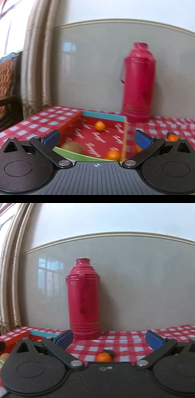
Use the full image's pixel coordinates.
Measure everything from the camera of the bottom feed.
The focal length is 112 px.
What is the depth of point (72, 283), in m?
0.440
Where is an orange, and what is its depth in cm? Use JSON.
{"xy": [103, 357], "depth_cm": 28.5}
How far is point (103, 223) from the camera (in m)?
0.556
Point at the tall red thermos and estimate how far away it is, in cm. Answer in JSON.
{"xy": [84, 300], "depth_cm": 41.8}
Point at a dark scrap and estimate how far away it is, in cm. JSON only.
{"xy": [110, 352], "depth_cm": 32.8}
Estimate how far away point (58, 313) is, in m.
0.621
